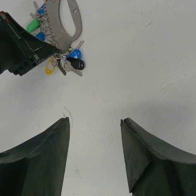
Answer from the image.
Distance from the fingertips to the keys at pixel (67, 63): 262 millimeters.
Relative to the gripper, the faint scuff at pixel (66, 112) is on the left.
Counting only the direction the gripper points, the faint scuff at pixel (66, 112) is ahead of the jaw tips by 141 millimeters.
